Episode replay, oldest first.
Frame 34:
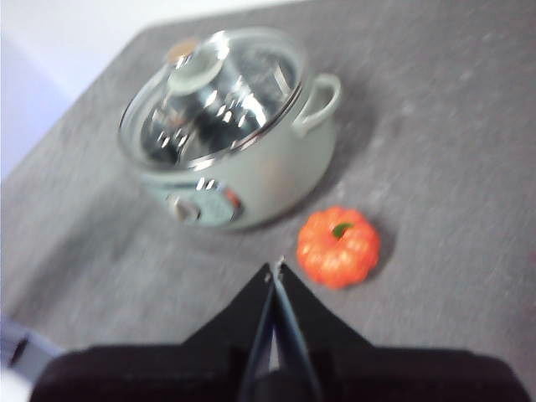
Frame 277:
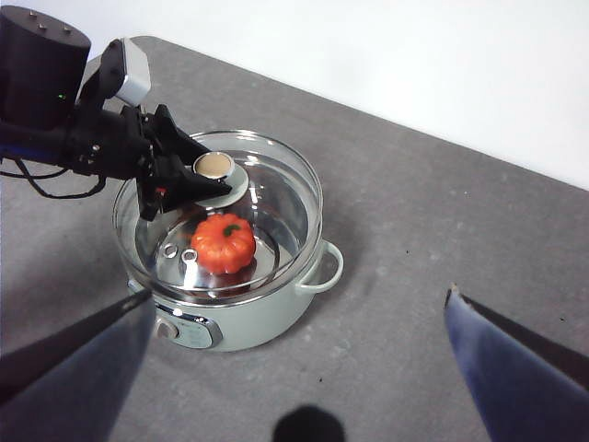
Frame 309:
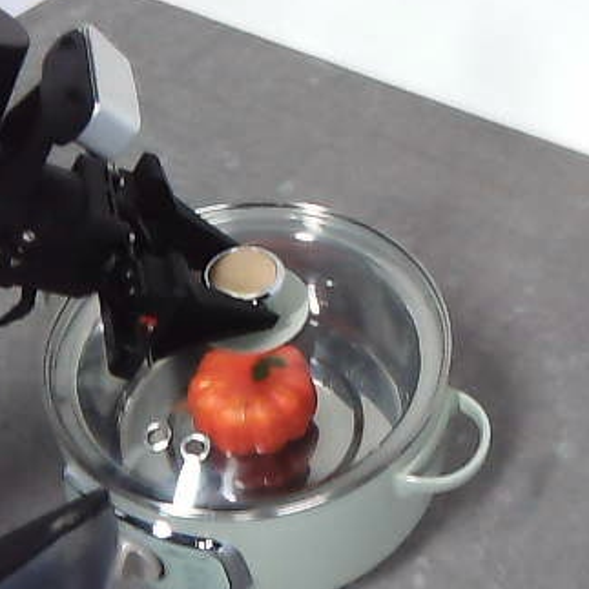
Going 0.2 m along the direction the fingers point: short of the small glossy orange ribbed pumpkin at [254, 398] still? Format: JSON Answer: {"estimate": true}
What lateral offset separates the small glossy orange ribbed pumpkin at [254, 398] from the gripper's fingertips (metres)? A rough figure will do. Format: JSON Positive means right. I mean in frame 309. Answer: {"right_m": -0.09}
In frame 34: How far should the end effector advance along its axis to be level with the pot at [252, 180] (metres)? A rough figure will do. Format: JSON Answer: {"estimate_m": 0.25}
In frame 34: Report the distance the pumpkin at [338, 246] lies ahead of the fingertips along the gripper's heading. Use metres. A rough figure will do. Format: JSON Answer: {"estimate_m": 0.20}
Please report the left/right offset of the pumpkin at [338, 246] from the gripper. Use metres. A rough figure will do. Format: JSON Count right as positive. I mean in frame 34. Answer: {"right_m": 0.06}
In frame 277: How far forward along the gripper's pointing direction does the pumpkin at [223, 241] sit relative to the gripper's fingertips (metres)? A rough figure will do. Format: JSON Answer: {"estimate_m": 0.35}
